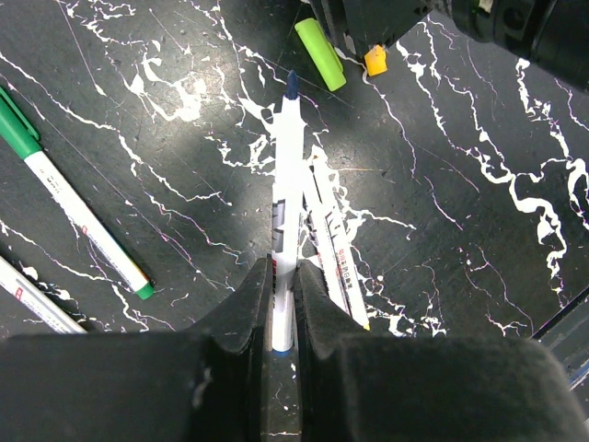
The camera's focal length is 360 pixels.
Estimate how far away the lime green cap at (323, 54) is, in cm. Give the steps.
Real size ≈ 4.1 cm
Opposite edges: (304, 20), (341, 86)
Size in the image = √((341 − 304)² + (86 − 20)²) = 76 px
Distance = focal length × real size ÷ size in the image = 360 × 4.1 ÷ 76 = 19.4 cm
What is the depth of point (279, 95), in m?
0.21
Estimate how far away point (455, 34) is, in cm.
22.8
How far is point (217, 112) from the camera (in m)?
0.21
